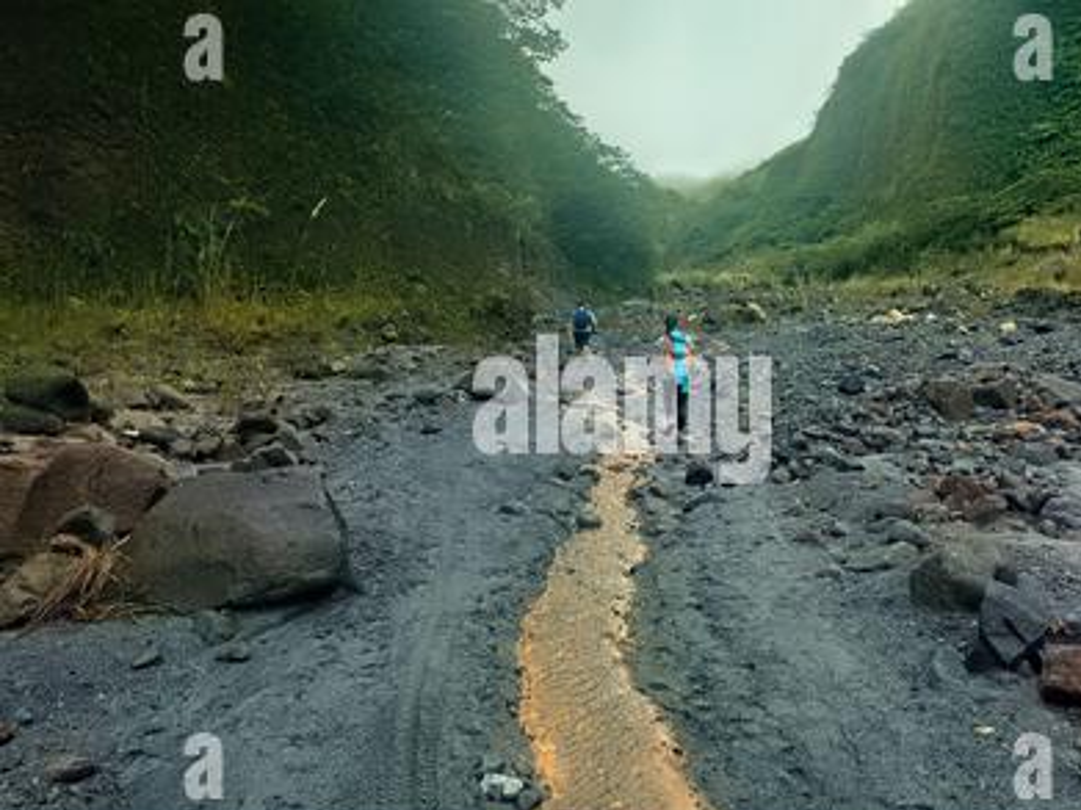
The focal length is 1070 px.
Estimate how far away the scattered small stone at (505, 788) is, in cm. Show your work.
Edge pixels: (479, 785), (525, 788)
Physical size ≈ 22.4 cm
Apparent size = √((525 - 479)² + (788 - 785)²) = 46 px
Distance = focal length · physical size / apparent size = 1070 · 22.4 / 46 = 521.0 cm
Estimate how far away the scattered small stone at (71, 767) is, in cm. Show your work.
Edge pixels: (45, 769), (98, 769)
Physical size ≈ 26.7 cm
Apparent size = 98 - 45 = 53 px
Distance = focal length · physical size / apparent size = 1070 · 26.7 / 53 = 539.0 cm
